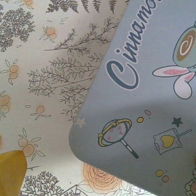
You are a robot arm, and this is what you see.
[request] Tell me the sideways offset of the light blue tin at 161,99 relative to the end effector.
[reply] 0.030 m right
[request] Looking at this photo, what's the depth of the light blue tin at 161,99?
[reply] Roughly 0.098 m
